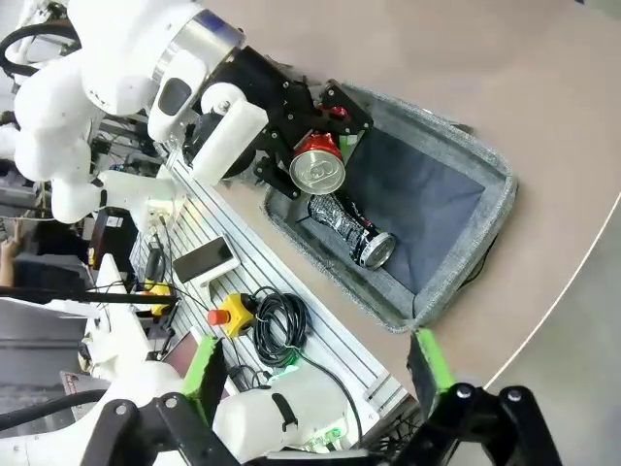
How far away from the viewer does the red can sit? Report lengths in cm. Roughly is fine. Don't guess: give "not visible" if it isn't shown.
Answer:
The camera is 33 cm from the red can.
Find a silver can and give the pixel. Don't guess: give "not visible" if it isn't shown.
Answer:
(350, 230)
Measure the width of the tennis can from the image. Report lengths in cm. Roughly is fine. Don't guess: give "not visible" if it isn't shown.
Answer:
not visible
